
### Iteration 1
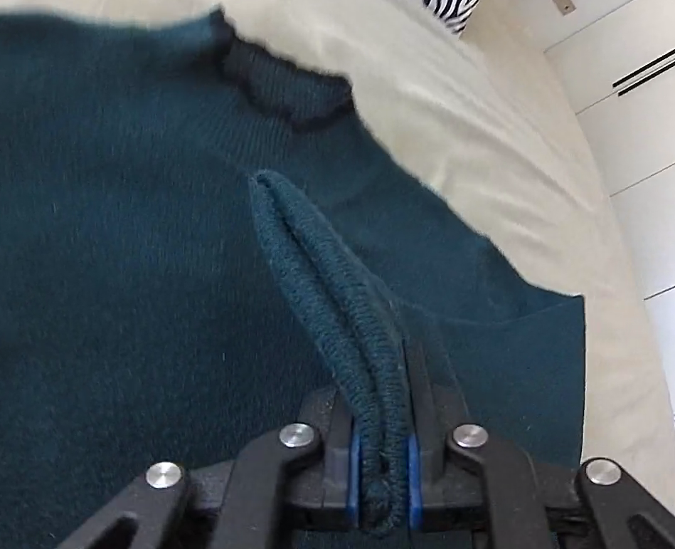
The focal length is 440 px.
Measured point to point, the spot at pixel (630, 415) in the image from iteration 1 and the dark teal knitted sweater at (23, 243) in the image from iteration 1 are 0.716 m apart.

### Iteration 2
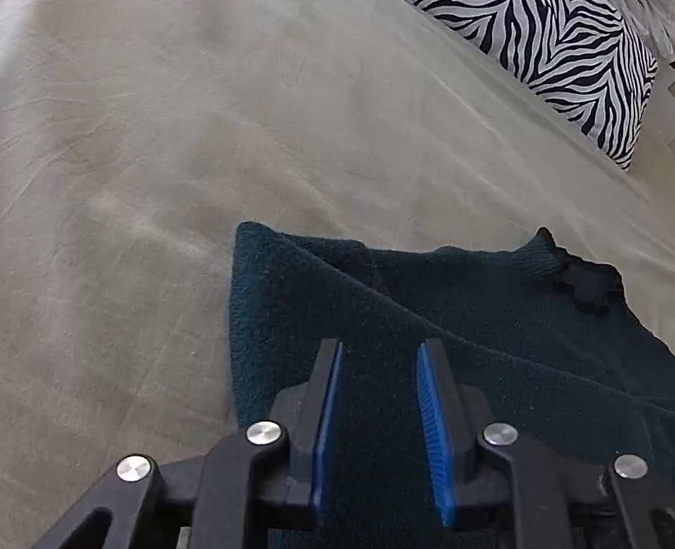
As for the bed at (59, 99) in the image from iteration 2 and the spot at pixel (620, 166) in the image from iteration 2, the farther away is the spot at pixel (620, 166) in the image from iteration 2.
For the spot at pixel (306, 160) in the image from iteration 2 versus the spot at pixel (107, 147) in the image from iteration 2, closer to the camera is the spot at pixel (107, 147) in the image from iteration 2.
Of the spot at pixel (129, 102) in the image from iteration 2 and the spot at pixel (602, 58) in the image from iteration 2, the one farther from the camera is the spot at pixel (602, 58) in the image from iteration 2.
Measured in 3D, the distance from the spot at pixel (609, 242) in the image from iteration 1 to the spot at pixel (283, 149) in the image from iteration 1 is 0.795 m.
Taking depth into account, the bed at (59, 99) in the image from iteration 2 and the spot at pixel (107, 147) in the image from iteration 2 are 0.039 m apart.
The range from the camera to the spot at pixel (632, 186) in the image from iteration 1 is 1.564 m.
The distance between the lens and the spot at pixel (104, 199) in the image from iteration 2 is 0.153 m.
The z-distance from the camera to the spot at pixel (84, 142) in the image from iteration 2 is 0.159 m.
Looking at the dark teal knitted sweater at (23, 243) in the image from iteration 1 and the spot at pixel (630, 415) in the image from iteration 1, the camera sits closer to the dark teal knitted sweater at (23, 243) in the image from iteration 1.
